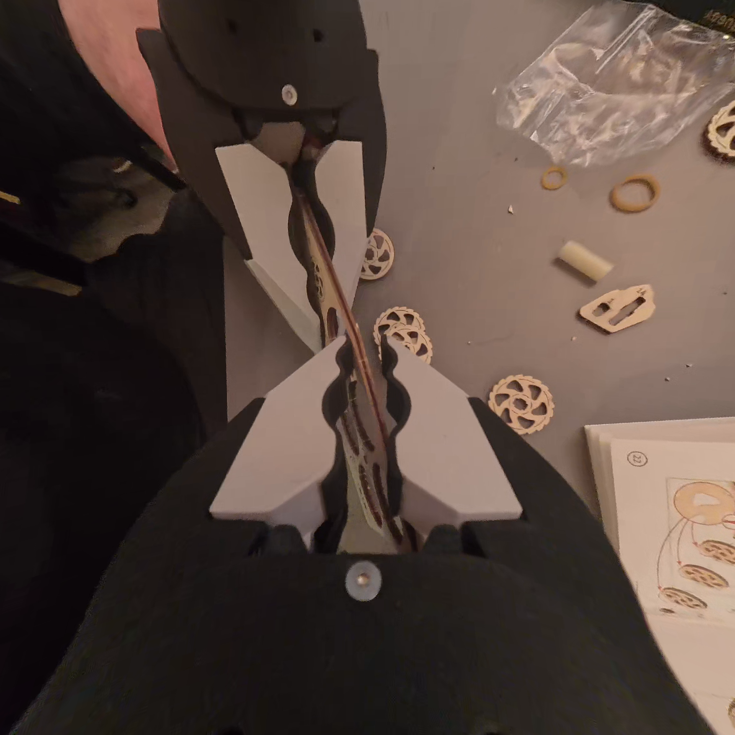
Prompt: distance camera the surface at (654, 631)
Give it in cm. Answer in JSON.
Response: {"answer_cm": 14}

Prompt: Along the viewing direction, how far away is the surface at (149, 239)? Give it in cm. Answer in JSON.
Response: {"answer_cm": 31}

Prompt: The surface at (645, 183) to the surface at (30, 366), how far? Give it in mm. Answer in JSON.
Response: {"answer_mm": 356}

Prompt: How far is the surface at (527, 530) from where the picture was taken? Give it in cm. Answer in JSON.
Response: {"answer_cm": 6}

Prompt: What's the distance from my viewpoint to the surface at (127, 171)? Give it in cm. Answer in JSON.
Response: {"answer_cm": 137}

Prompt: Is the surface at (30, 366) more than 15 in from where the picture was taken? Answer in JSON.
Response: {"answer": false}

